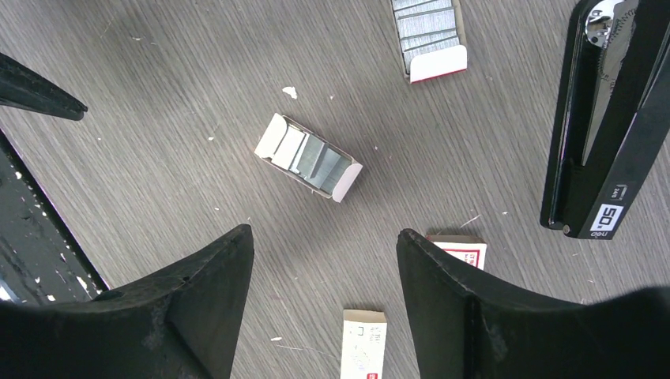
- 0.1 m — is the closed cream box at 363,343 closer than that to the camera? Return a boolean.
- false
- Between the black stapler at 604,118 and pixel 459,162, what's closest to the camera?
- the black stapler at 604,118
- Please estimate how far the red-and-white box at 462,249 lies from the black stapler at 604,118.
- 0.110 m
- Find the depth of the red-and-white box at 462,249.
- 0.228 m
- Does pixel 275,84 fall at a range of less than 0.32 m from the camera? Return a boolean.
- true
